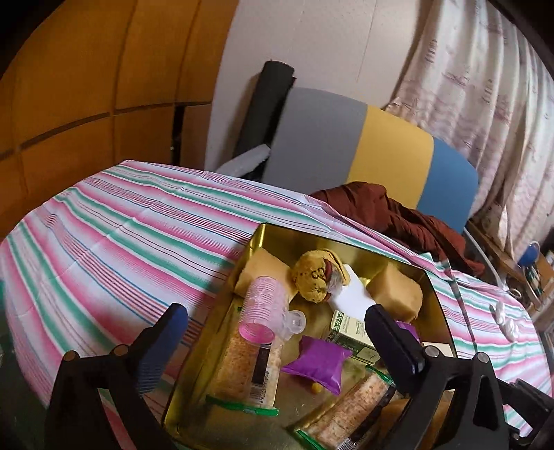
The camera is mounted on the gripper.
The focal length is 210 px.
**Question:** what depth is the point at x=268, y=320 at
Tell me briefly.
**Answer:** About 0.169 m.

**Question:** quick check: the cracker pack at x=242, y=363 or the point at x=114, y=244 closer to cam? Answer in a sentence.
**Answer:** That would be the cracker pack at x=242, y=363.

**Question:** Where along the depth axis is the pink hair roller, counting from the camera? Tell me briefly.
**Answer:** Approximately 0.176 m.

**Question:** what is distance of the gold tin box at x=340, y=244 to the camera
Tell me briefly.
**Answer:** Approximately 0.294 m.

